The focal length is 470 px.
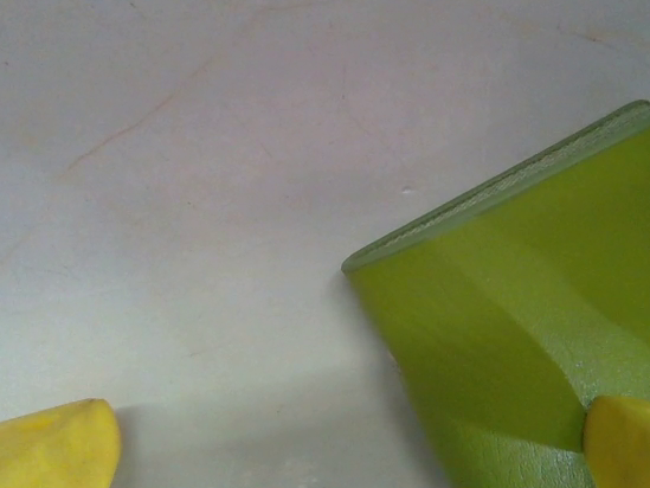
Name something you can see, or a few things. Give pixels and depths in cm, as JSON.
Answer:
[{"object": "bench", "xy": [199, 143], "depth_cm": 10.0}]

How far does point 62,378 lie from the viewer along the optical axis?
10.2cm

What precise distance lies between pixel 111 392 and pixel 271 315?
3.9 cm

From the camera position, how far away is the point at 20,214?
0.328ft

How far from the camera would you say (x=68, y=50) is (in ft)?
0.321

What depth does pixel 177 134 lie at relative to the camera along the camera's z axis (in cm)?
9.9

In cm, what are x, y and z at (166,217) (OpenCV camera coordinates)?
(-3.4, -0.6, 10.0)

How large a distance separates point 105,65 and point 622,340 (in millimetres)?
119

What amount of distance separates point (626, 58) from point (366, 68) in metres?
0.058

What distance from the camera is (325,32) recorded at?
0.323 ft

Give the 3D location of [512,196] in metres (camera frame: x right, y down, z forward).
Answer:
(0.035, -0.009, 0.085)

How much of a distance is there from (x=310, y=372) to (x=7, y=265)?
0.069 meters

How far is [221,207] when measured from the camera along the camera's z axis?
10.0 cm

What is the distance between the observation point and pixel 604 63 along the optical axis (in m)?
0.100

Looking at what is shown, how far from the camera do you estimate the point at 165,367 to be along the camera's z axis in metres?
0.103
